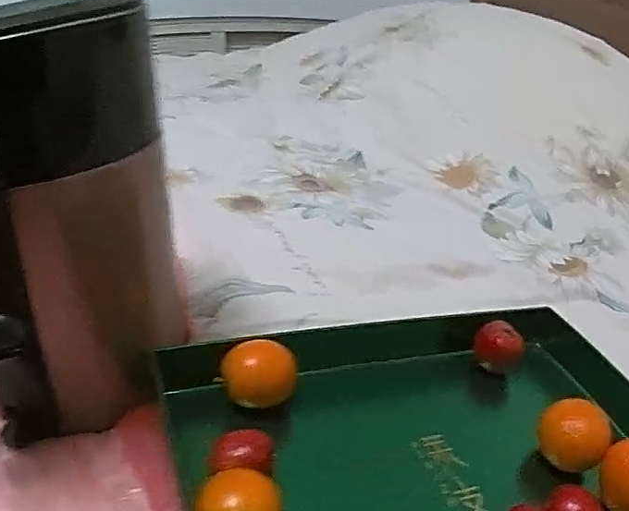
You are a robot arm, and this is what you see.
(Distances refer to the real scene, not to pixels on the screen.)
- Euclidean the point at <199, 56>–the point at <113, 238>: 48.4 in
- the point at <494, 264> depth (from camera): 20.0 in
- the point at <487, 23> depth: 38.3 in
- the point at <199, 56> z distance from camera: 54.2 in
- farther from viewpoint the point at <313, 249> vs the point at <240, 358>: the point at <313, 249>
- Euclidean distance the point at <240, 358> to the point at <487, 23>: 36.0 in
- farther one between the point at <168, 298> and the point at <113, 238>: the point at <168, 298>
